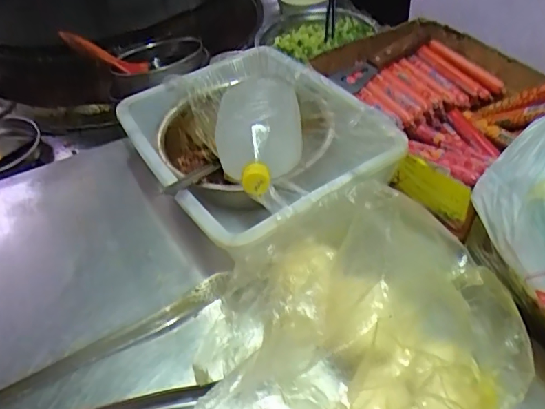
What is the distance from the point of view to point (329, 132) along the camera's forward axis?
54.0cm

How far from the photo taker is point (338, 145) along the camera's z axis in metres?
0.518

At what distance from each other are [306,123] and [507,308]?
0.277 metres

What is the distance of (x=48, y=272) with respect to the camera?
0.539 m

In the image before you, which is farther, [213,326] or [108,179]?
[108,179]

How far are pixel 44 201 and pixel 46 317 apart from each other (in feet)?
0.516

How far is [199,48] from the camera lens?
1.948 ft

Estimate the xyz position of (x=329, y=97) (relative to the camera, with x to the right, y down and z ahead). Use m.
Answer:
(0.065, -0.121, 0.564)

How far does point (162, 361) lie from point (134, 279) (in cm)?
10.1

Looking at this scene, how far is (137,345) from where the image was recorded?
1.568 ft

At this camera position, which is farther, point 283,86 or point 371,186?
point 283,86

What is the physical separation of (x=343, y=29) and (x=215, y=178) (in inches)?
14.29

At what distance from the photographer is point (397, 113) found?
1.959ft

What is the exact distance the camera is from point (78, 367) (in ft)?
1.511

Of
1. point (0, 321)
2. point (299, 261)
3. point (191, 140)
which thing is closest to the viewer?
point (299, 261)

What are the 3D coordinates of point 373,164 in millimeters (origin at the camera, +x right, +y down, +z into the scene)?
(99, -39, 491)

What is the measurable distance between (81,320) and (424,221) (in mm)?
342

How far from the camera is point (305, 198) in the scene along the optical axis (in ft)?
1.529

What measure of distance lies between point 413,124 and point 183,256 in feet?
1.035

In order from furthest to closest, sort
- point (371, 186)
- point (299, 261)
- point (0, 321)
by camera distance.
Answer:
point (0, 321) → point (299, 261) → point (371, 186)

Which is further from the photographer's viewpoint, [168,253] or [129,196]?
[129,196]

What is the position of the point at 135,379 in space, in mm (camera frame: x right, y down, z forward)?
(-126, 161, 459)

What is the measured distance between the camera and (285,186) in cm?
49.2
